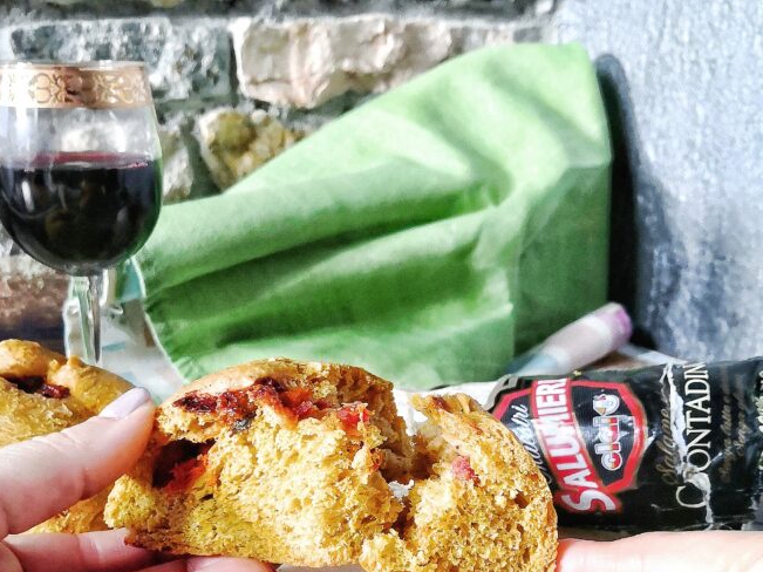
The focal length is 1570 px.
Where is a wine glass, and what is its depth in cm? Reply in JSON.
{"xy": [74, 168], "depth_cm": 54.5}
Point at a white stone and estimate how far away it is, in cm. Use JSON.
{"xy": [352, 52], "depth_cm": 73.9}
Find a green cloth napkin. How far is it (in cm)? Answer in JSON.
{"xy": [403, 227], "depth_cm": 69.9}
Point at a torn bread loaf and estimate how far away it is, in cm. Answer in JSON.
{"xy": [343, 487], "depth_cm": 44.1}
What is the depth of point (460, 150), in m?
0.70
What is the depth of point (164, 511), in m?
0.46
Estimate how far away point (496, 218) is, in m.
0.69
